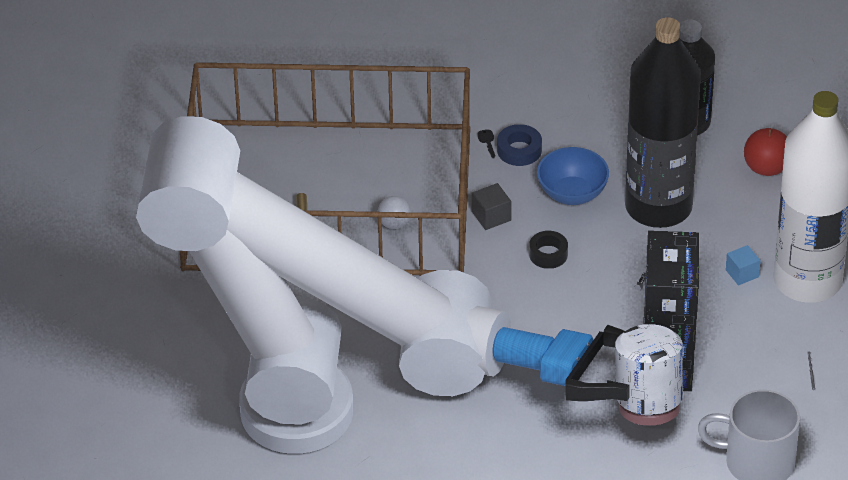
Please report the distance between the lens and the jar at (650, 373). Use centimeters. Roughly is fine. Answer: approx. 395 centimetres
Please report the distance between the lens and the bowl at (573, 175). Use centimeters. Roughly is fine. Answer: approx. 438 centimetres
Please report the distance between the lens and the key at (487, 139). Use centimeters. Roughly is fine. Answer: approx. 443 centimetres
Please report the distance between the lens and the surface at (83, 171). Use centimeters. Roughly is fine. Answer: approx. 440 centimetres
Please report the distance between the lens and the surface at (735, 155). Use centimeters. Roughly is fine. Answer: approx. 440 centimetres
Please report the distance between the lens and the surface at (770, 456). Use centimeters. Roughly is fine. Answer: approx. 397 centimetres
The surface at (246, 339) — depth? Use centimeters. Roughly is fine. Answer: approx. 396 centimetres
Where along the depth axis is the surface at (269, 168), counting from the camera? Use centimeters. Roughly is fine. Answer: approx. 440 centimetres
